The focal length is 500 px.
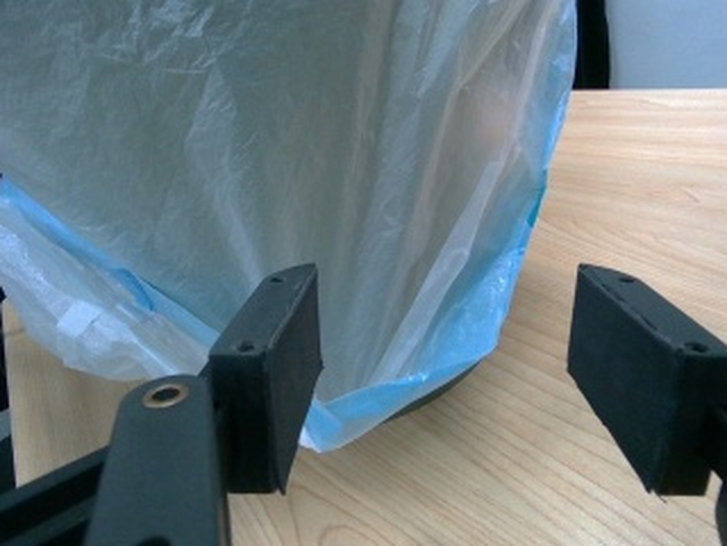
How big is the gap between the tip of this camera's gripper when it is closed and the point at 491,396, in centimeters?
11.8

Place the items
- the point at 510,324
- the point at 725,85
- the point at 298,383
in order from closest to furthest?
the point at 298,383 → the point at 510,324 → the point at 725,85

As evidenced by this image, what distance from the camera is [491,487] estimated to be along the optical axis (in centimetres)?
17.6

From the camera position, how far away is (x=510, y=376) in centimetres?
21.9

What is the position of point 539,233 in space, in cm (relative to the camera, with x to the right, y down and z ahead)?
(11.5, -2.6, 31.3)

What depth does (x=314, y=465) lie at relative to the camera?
212mm

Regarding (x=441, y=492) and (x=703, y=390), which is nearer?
(x=703, y=390)

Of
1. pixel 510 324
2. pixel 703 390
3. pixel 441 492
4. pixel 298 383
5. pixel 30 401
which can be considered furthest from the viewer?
pixel 30 401

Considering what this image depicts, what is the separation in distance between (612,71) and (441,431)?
6.300ft

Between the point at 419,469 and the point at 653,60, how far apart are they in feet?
6.181

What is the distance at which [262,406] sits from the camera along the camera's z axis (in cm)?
7.6

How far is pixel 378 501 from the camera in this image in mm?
187

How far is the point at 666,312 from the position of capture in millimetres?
78

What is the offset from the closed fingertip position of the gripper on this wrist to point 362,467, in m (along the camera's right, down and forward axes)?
(-0.018, 0.073, 0.092)

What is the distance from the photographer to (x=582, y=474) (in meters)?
0.169

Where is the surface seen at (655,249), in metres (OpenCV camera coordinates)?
(0.163, -0.013, 0.263)

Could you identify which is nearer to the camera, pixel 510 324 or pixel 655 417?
pixel 655 417

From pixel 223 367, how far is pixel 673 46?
194.1cm

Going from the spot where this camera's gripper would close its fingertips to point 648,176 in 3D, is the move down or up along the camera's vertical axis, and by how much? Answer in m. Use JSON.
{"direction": "up", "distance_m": 0.075}

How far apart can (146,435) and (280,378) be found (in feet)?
0.070

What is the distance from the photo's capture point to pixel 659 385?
71 millimetres

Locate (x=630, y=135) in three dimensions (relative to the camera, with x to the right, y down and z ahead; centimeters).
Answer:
(22.8, -11.7, 40.3)

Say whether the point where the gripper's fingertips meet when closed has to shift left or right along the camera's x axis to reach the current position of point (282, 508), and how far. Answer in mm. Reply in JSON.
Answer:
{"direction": "left", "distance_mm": 50}

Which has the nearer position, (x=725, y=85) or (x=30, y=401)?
(x=30, y=401)

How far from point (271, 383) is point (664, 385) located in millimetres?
59

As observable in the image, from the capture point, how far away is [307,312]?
0.330 ft
